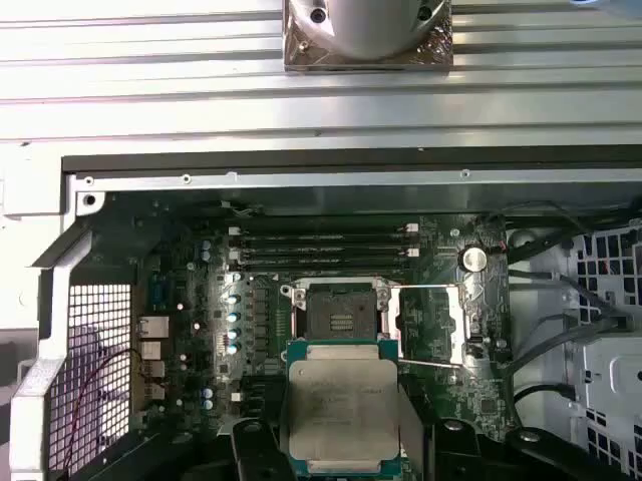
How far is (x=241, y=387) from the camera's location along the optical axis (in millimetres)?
325

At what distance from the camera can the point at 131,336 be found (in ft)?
1.00

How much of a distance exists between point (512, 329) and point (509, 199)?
0.12m

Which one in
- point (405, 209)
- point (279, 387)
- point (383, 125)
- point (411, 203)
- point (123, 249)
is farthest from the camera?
point (383, 125)

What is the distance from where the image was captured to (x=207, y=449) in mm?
107

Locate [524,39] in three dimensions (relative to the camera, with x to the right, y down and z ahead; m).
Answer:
(0.196, -0.196, 0.375)

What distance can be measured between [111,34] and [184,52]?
72 millimetres

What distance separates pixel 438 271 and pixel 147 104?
1.020ft

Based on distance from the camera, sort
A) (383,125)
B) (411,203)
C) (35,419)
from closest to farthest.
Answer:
(35,419) → (411,203) → (383,125)

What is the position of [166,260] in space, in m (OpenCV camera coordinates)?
(-0.132, 0.013, 0.344)

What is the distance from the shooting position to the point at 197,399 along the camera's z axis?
0.33 meters

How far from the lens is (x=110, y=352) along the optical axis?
0.904ft

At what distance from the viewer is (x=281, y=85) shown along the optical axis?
37.9 cm

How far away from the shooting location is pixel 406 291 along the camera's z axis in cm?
33.8

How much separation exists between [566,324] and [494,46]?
0.27 metres

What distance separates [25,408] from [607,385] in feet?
1.09

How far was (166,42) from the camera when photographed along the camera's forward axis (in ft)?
1.25

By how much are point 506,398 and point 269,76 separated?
0.35 metres

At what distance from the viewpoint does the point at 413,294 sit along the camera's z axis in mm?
337

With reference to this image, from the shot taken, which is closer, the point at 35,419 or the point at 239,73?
the point at 35,419

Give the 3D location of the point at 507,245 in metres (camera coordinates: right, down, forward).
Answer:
(0.156, 0.000, 0.329)

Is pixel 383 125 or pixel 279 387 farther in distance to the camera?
pixel 383 125

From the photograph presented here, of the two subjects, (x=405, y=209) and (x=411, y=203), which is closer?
(x=411, y=203)
